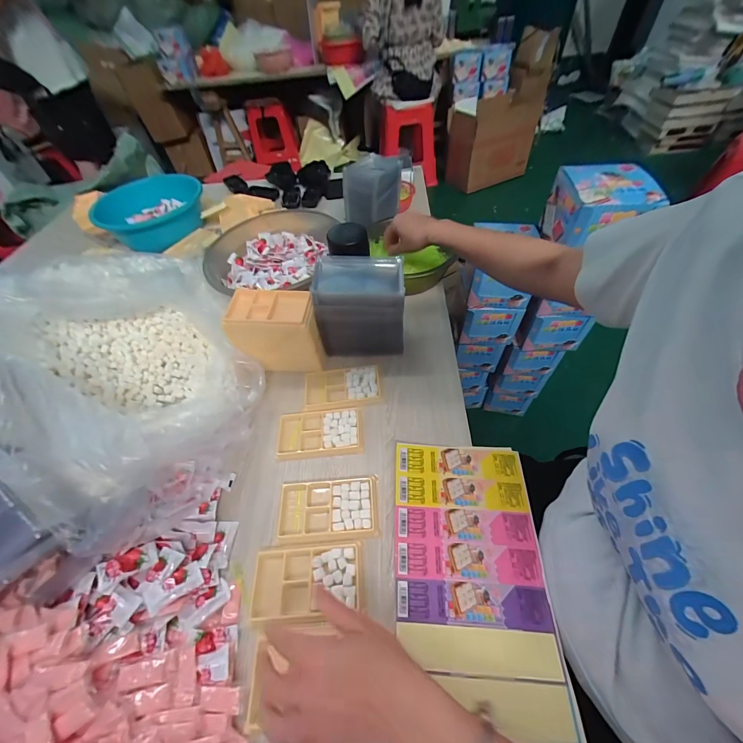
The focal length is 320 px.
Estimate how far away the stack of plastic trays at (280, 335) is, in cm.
54.3
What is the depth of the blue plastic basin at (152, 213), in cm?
90.3
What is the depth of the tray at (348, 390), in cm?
53.5
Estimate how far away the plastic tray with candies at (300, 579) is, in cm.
38.3
